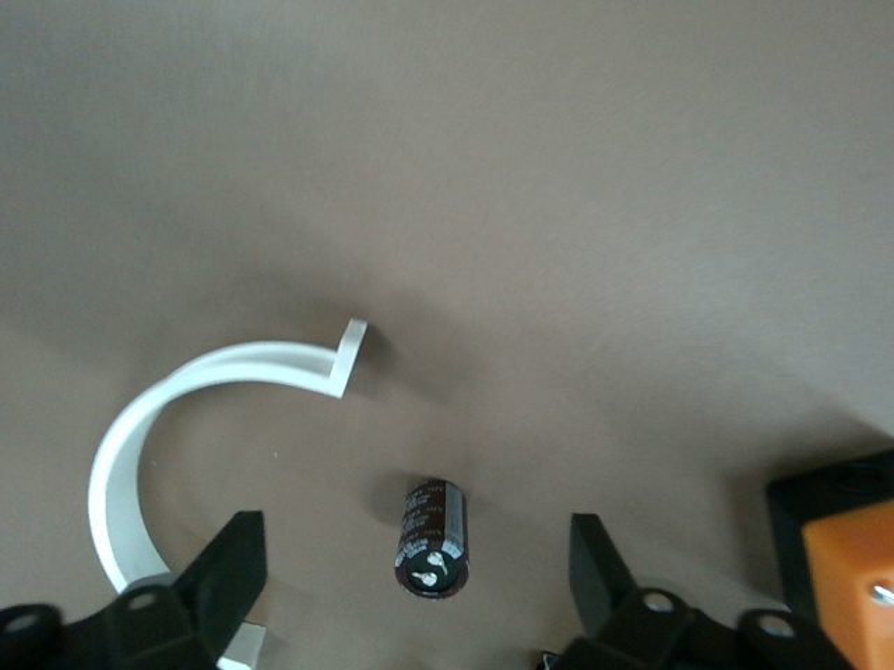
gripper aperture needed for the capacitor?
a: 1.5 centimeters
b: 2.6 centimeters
b
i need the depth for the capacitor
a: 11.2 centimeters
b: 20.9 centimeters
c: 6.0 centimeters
b
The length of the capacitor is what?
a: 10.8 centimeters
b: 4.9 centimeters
b
